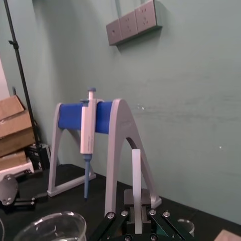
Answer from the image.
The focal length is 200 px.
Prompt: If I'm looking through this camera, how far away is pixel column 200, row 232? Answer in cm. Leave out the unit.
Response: 37.4

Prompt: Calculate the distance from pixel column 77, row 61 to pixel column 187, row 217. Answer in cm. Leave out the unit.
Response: 98.6

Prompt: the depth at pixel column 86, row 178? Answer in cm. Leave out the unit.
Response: 43.9

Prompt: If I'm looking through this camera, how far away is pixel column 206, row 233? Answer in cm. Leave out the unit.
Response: 36.9

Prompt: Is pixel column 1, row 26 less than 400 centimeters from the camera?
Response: yes

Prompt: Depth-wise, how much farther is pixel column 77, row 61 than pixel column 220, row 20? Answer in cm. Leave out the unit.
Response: 58.1

